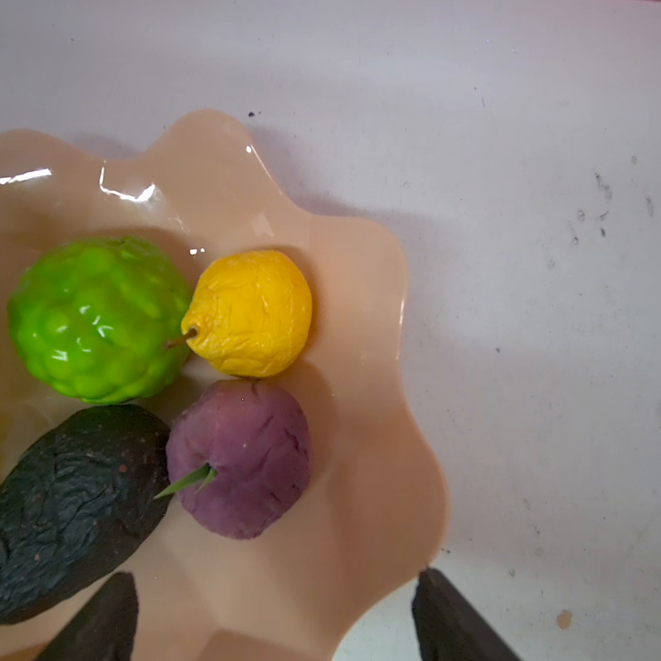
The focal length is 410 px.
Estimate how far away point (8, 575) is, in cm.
14.2
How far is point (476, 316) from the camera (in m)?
0.22
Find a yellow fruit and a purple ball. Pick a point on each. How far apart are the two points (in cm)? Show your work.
Yellow fruit: at (248, 315), depth ≈ 15.4 cm
Purple ball: at (240, 432), depth ≈ 14.6 cm
Offset in the image plane ≈ 4.0 cm
Depth offset = 15.4 - 14.6 = 0.8 cm
Straight-line distance = sqrt(offset in the image plane^2 + depth offset^2) = sqrt(4.0^2 + 0.8^2) = 4.1 cm
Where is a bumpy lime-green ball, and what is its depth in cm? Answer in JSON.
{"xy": [99, 303], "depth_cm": 15.1}
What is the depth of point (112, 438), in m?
0.16
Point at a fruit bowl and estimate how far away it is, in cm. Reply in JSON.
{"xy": [248, 614], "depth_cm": 15.9}
